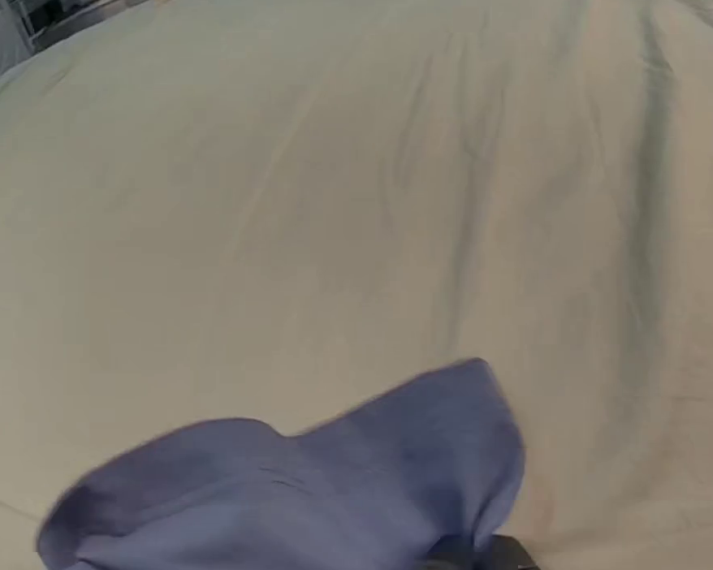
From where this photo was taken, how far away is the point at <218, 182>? roughly 0.218 metres
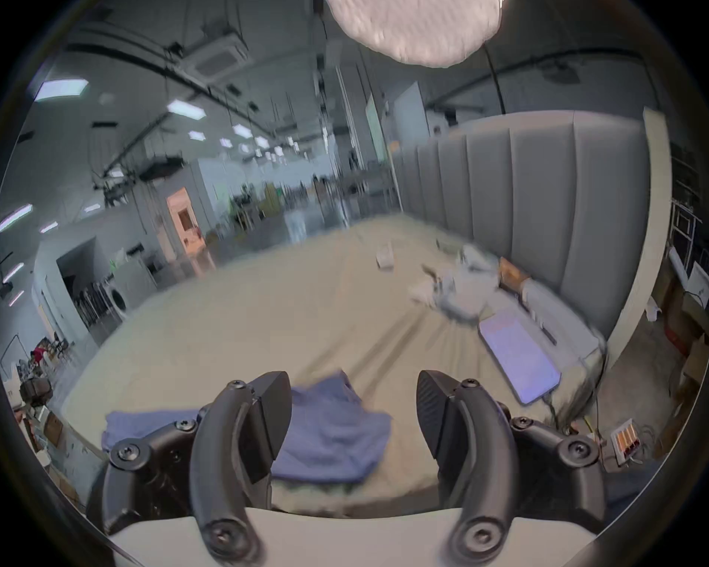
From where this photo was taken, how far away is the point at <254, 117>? roughly 5.355 metres
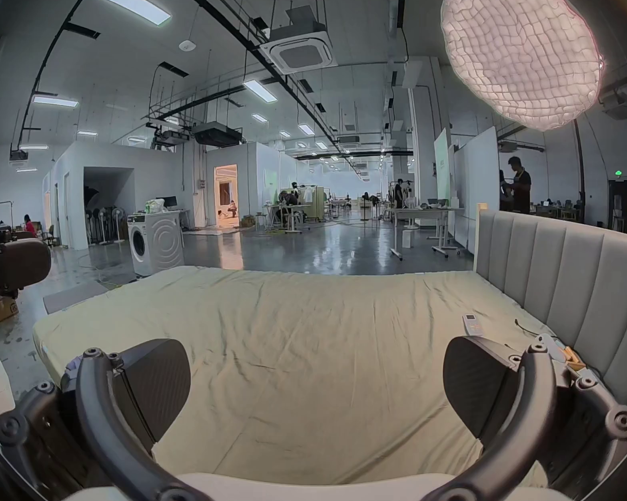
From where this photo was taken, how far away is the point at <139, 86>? roughly 4.546 metres
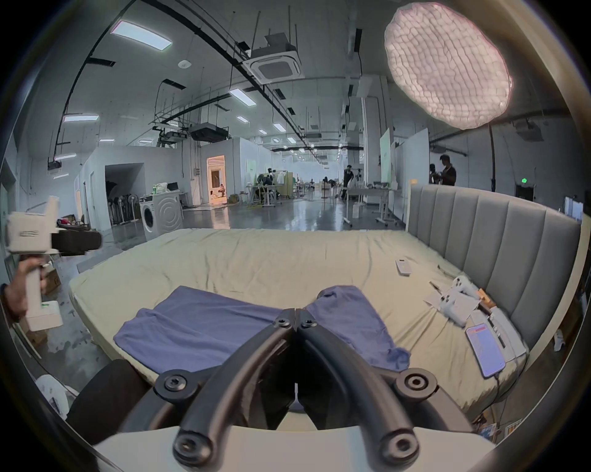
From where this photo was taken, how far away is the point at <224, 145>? roughly 6.608 metres
